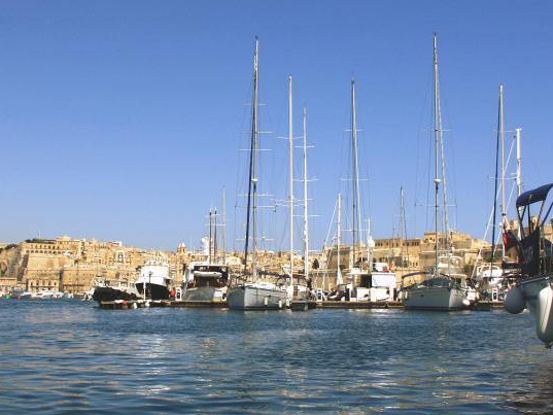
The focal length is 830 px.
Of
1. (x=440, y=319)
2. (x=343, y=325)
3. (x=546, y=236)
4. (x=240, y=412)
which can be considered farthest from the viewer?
(x=440, y=319)

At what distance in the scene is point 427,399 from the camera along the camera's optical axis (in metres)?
13.4

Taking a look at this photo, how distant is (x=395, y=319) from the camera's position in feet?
158

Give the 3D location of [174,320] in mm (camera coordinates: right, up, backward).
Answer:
(-5515, -6126, -44602)

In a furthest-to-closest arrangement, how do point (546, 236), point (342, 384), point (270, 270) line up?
1. point (270, 270)
2. point (546, 236)
3. point (342, 384)

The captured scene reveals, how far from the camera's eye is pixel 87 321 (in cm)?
4703

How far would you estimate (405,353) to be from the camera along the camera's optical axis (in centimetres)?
2315

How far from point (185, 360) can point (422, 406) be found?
8.93 metres

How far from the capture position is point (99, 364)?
64.2 feet

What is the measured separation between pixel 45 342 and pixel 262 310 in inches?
1139

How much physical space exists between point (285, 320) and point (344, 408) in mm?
31916

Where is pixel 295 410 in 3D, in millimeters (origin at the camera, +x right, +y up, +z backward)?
(265, -2937, -11991)

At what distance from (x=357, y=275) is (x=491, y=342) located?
46.9m

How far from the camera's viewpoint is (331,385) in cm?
1512

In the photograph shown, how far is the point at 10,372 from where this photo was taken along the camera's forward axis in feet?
56.7

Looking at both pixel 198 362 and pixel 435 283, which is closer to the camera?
pixel 198 362

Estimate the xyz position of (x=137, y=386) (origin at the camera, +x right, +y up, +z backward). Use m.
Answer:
(-2.51, -3.23, -14.84)

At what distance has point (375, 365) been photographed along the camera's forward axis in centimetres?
1944

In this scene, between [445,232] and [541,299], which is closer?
[541,299]

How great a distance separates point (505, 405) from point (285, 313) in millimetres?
41901

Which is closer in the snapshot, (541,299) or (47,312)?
(541,299)

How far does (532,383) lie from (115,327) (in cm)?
2607

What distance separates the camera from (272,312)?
55.6m
